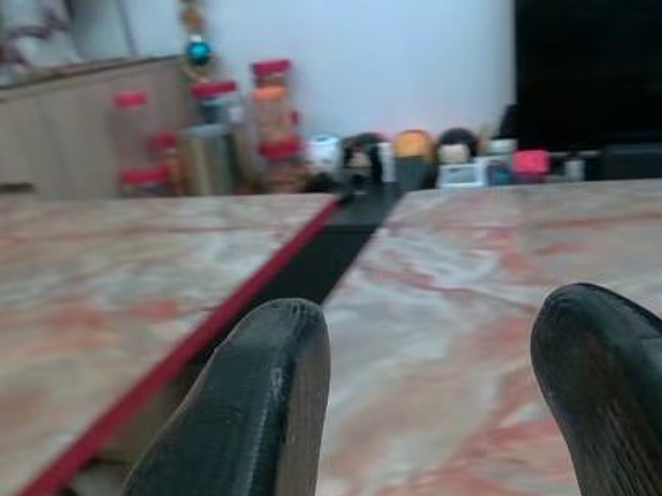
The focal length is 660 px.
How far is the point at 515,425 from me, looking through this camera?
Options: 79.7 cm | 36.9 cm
36.9 cm
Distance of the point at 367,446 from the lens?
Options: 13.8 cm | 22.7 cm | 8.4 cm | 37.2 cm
37.2 cm
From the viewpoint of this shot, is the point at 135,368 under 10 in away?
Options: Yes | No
No
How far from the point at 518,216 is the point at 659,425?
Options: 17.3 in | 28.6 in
28.6 in
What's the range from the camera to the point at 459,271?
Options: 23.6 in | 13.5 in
23.6 in
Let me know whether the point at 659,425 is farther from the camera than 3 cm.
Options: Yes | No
Yes
